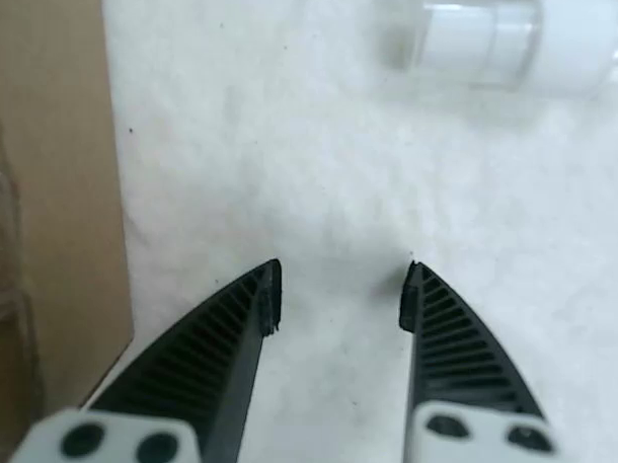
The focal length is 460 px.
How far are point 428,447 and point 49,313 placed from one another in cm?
6.5

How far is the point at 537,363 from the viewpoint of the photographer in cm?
12.8

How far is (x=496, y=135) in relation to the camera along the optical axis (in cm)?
11.6

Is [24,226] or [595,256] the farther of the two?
[595,256]

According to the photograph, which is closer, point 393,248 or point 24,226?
point 24,226

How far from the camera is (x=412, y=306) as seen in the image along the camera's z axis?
111mm

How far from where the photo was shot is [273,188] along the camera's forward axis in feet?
0.390

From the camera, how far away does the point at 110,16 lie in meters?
0.111

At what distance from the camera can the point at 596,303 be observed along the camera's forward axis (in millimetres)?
125

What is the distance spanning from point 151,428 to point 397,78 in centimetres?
9.3

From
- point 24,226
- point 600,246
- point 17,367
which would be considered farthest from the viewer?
point 600,246

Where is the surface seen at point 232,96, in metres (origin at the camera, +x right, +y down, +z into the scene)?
(-0.019, -0.034, 0.114)

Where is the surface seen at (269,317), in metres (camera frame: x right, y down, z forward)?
(-0.010, 0.021, 0.114)

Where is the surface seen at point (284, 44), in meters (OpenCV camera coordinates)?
(-0.006, -0.046, 0.112)

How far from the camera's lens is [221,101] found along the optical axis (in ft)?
0.376

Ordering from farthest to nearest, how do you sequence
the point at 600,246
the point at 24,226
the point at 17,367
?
the point at 600,246, the point at 17,367, the point at 24,226

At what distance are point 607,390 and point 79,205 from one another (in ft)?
0.478

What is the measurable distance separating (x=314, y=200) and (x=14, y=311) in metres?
0.082

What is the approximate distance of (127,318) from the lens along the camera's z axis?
0.390 feet

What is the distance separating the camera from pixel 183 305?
0.409 feet

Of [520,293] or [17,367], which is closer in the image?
[17,367]
